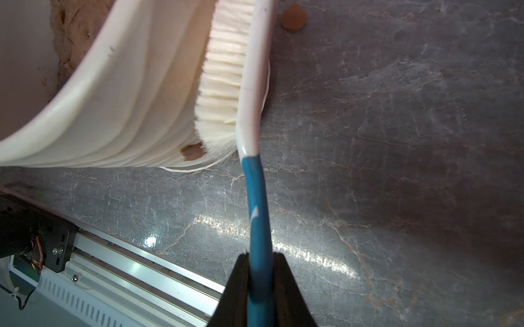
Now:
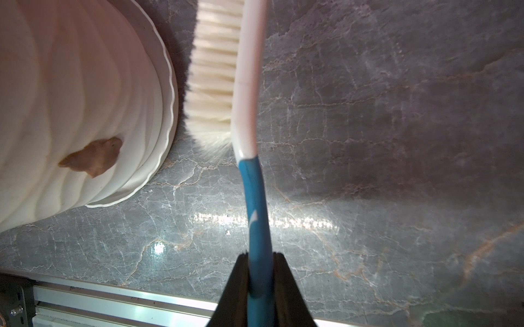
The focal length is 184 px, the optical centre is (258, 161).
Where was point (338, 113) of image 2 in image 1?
[398, 152]
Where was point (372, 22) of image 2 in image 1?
[442, 87]
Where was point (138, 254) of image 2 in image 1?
[182, 229]
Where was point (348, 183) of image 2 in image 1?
[396, 215]
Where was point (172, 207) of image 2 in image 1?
[227, 195]
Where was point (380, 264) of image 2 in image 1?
[413, 300]
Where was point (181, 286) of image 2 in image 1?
[215, 270]
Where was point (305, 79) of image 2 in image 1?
[373, 118]
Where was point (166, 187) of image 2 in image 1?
[226, 176]
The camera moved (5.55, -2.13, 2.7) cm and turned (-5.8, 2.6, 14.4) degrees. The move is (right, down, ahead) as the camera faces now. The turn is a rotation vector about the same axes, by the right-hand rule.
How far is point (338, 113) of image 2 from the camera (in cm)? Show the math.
Match in image 1: (398, 152)
Lens distortion: small
With the camera's turn undone = (398, 152) rotated by (5.8, -2.6, -14.4) degrees = (379, 101)
Shift in x = 379 - 338 = 41 px
Pixels from centre = 379 - 258 = 121 px
Depth = (focal length * move right - pixels from centre * move ahead) / shift = (184 * 5.55 - 121 * 2.7) / 41 = (1021.2 - 326.7) / 41 = 694.5 / 41 = 16.9 cm
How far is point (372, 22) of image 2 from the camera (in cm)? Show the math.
Match in image 1: (442, 87)
Lens distortion: small, but non-square pixels can throw off triangulation
Depth by eye: about 15.4 cm
